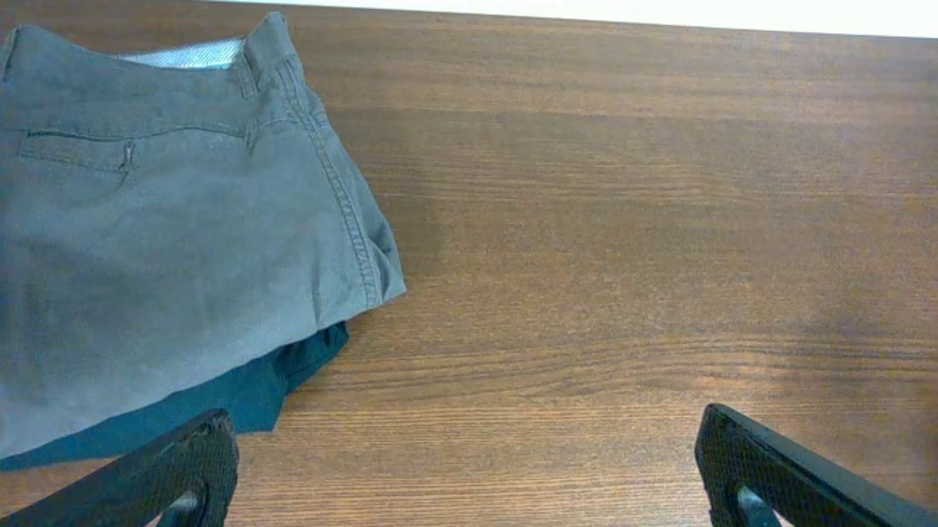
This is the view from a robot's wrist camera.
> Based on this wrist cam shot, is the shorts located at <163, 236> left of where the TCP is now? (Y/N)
Y
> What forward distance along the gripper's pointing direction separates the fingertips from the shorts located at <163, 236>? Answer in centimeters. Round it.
18 centimeters
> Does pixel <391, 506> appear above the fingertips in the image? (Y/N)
N
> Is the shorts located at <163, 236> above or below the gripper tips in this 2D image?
above
